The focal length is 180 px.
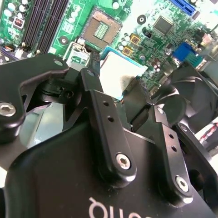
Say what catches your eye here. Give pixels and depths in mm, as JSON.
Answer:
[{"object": "cpu", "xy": [121, 68], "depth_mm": 149}, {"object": "socket", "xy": [101, 29], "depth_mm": 234}]

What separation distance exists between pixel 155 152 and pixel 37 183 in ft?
0.20

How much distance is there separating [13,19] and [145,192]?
0.816 feet

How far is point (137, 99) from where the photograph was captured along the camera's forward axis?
144 millimetres

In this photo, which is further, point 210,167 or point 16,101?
point 210,167

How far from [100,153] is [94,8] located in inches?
8.02

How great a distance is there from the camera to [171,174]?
7.5 cm

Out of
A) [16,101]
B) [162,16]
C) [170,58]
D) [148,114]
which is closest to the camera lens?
[16,101]

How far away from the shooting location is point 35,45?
0.789ft

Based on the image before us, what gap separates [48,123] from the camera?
206 millimetres

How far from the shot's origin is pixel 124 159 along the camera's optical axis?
6.9 cm

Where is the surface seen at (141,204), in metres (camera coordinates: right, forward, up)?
(0.012, 0.065, -0.034)

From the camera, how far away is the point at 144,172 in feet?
0.26

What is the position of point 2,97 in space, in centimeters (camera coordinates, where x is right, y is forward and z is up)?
(-4.1, 6.7, 0.4)

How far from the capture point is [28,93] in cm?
8.9

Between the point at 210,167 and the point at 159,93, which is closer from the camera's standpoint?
the point at 210,167

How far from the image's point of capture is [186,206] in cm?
7.6

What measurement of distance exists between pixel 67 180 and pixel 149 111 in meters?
0.09
